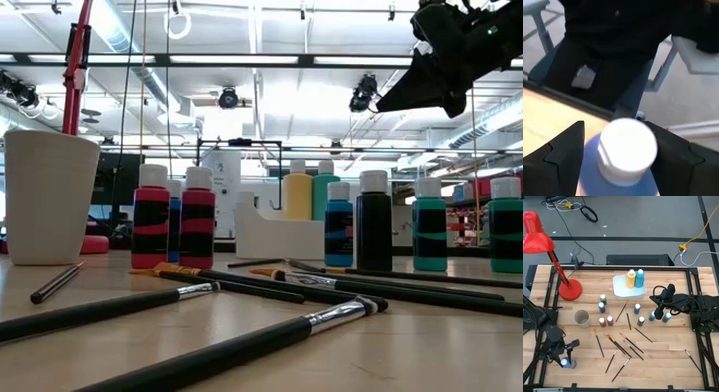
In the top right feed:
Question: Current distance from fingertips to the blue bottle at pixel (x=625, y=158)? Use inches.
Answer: About 1.4 inches

